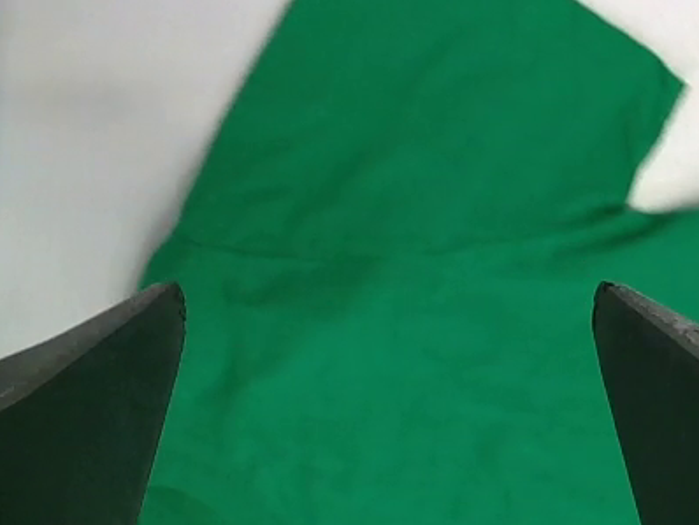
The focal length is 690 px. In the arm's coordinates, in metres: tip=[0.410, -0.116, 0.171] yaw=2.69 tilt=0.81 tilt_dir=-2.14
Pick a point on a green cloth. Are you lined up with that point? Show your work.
Green cloth: at (392, 457)
Spot straight below the gripper: (337, 237)
Gap right in the picture ≈ 0.026 m
Gap up in the picture ≈ -0.105 m
Picture right, in the arm's axes = (cos(yaw), sin(yaw)) = (cos(2.69), sin(2.69)) = (-0.900, 0.436)
Picture up, in the arm's axes = (-sin(yaw), cos(yaw)) = (-0.436, -0.900)
Move = gap right × picture right + gap up × picture up = 0.026 × (-0.900, 0.436) + (-0.105) × (-0.436, -0.900) = (0.022, 0.106) m
Target = tip + move = (0.410, -0.116) + (0.022, 0.106) = (0.432, -0.010) m
Distance to move = √(0.022² + 0.106²) = 0.108 m
Lined up (within 0.02 m)? 0.108 ≥ 0.02, so no
